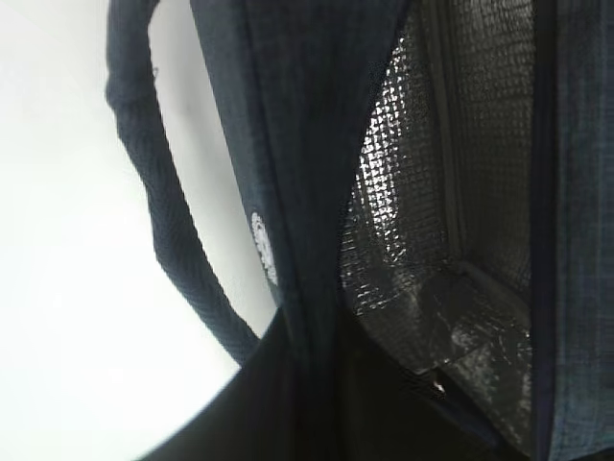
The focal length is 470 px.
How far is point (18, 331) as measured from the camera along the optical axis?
226 millimetres

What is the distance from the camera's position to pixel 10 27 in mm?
192

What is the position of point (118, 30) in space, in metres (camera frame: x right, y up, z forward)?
(-0.079, 0.077, 0.195)

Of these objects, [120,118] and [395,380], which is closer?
[395,380]

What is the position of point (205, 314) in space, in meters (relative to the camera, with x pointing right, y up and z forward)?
(-0.051, -0.047, 0.231)

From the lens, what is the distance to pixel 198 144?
8.32 inches

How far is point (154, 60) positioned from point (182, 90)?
16mm

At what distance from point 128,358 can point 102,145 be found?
0.105 m

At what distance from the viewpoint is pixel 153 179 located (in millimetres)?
212

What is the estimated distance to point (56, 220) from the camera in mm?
214

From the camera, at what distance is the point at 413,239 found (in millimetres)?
231

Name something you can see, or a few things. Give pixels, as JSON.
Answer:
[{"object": "small round white logo", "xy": [264, 246]}]

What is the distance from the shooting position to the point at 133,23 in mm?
195

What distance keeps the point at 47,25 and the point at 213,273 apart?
125mm

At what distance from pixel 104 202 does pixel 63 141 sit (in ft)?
0.099

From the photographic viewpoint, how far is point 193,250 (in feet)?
0.729

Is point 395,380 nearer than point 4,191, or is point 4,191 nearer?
point 395,380
